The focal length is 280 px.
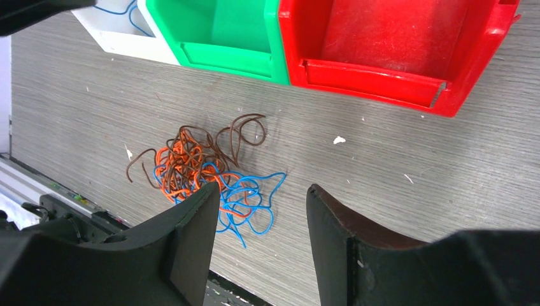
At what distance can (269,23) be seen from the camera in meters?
0.18

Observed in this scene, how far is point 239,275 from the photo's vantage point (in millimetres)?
313

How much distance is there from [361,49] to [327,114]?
0.06m

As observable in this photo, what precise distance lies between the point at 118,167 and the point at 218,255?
19.2 cm

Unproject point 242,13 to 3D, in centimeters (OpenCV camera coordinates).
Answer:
(-2.3, -14.0, 27.0)

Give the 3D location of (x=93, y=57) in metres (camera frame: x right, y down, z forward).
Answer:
(-0.241, -0.138, 0.381)

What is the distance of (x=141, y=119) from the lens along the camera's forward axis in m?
0.35

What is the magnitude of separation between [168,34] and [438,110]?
0.22m

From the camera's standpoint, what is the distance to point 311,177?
26.1 cm

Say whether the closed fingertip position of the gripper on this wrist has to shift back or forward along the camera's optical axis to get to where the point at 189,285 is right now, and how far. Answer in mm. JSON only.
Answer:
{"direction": "back", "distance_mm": 56}

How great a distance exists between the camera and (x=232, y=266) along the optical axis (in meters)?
0.32

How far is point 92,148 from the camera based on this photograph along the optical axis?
40.7 cm

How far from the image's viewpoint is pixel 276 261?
0.29 meters

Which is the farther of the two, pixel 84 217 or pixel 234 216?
pixel 84 217

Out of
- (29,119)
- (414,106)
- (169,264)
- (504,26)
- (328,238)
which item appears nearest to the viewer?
(169,264)

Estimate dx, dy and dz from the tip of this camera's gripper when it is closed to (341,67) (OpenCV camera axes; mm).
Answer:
(55, -80, 43)

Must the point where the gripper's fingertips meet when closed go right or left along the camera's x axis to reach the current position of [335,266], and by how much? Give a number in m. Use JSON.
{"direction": "right", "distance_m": 0.025}

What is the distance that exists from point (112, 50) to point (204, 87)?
11.9cm

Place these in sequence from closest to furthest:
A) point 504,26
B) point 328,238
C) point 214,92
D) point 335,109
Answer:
point 328,238, point 504,26, point 335,109, point 214,92

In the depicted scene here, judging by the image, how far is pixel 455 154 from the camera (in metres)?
0.21

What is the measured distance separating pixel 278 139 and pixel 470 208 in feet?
0.55

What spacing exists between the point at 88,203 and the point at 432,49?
0.49 m

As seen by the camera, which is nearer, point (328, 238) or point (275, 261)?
point (328, 238)

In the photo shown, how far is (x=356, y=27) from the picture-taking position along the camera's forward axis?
0.23 m

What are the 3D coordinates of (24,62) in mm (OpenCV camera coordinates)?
(-410, -158, 462)

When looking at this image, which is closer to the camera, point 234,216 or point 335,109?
point 335,109

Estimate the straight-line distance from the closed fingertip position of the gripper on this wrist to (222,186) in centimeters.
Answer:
13.7
